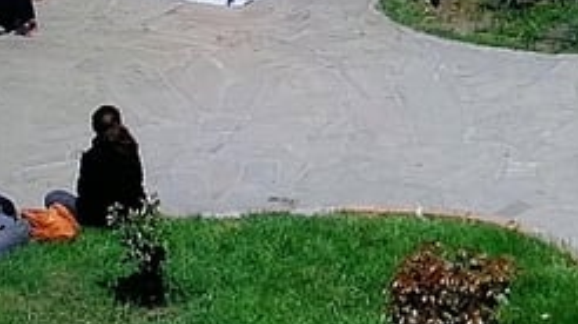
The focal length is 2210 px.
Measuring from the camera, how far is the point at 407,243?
12.3m

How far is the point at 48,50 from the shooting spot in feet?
56.9

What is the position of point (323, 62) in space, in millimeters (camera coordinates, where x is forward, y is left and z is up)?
(16660, -257, 753)

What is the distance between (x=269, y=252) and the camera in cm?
1230

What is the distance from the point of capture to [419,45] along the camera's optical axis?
1700 centimetres

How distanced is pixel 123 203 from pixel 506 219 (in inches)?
88.0

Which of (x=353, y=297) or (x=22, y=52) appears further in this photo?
(x=22, y=52)

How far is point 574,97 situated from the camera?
15400 mm

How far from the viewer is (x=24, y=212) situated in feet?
42.3

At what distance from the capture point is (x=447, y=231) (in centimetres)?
1253

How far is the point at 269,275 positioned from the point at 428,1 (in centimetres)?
646

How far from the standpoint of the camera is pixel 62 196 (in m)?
13.0

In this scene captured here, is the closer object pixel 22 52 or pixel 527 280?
pixel 527 280

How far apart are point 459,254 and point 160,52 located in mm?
6428

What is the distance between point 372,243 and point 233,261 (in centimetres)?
81

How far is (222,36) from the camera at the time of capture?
17486 millimetres

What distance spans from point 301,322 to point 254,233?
1502 mm

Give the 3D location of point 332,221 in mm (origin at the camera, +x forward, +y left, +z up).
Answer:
(12800, -251, -347)

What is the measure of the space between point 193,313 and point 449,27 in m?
6.55

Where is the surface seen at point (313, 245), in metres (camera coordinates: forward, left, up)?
(12.40, -0.14, -0.47)
